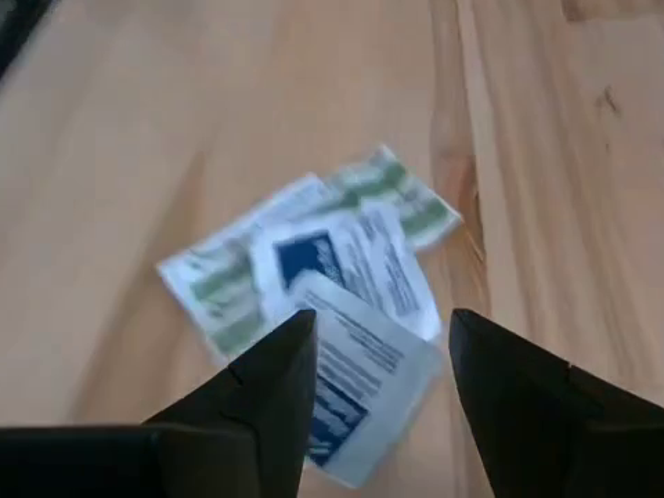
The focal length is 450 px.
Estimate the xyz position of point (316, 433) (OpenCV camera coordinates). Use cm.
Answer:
(-0.4, 4.9, 11.8)

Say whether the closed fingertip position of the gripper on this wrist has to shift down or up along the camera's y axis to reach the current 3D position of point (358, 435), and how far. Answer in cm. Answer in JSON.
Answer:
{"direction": "down", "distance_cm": 3.1}

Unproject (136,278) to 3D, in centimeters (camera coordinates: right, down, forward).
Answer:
(-6.7, 1.0, 15.5)

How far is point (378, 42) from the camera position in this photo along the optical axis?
0.20m

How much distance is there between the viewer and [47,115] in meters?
0.21

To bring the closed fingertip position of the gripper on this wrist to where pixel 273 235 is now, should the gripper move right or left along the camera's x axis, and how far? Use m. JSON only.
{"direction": "left", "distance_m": 0.033}

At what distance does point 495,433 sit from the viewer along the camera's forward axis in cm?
8.0

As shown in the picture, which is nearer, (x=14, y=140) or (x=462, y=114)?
(x=462, y=114)

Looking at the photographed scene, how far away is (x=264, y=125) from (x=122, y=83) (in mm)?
82

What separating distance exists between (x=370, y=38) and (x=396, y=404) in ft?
0.53

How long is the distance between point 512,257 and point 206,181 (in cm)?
11.3

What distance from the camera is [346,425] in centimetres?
11.8

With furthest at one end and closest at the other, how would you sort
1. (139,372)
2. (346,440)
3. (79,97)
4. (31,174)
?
(79,97), (31,174), (139,372), (346,440)

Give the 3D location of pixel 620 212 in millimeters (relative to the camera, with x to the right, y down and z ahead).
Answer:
(92, -12, 138)

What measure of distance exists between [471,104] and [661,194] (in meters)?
0.07

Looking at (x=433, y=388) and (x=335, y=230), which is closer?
(x=433, y=388)

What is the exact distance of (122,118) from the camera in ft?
0.66

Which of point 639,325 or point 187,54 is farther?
point 187,54

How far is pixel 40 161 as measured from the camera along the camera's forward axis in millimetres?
194

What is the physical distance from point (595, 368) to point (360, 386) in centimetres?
6.3

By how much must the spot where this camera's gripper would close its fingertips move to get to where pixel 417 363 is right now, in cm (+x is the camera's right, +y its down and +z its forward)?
(0.9, 1.3, 1.3)

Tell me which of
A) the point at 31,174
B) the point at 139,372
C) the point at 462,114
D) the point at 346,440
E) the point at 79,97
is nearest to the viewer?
the point at 346,440

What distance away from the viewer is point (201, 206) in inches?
6.54

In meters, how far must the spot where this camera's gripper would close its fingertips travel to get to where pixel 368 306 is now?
0.02

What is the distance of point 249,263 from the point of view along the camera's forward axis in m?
0.14

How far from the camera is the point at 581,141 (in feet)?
0.51

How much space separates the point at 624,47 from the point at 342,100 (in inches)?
4.53
